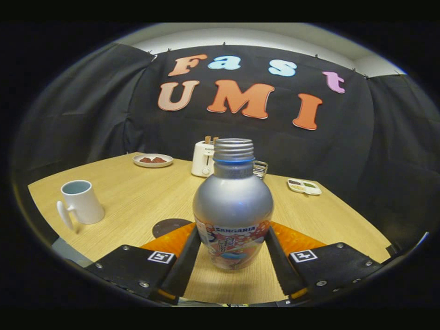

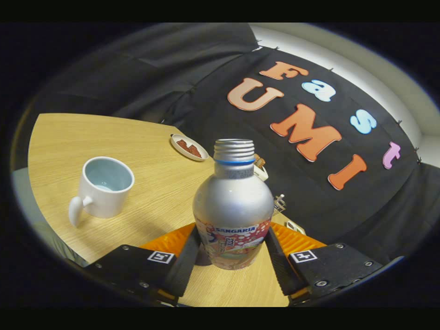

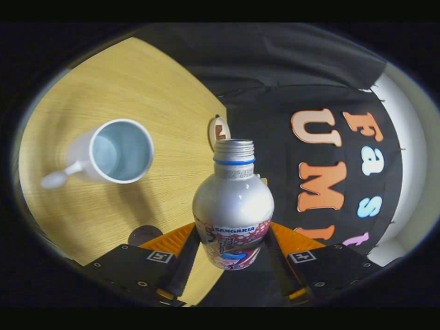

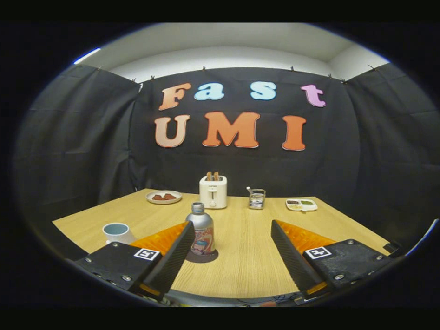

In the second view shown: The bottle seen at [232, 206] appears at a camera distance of 3.8 inches.
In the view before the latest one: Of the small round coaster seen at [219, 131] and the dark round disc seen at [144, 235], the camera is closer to the dark round disc.
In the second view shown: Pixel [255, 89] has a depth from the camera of 36.2 inches.
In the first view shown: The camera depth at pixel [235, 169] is 4.1 inches.
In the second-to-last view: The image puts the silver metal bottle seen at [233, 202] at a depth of 3.9 inches.
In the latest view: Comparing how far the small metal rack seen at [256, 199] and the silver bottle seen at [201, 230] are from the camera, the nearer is the silver bottle.
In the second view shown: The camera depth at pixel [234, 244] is 4.1 inches.
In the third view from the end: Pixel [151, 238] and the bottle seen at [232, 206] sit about 8.4 inches from each other.
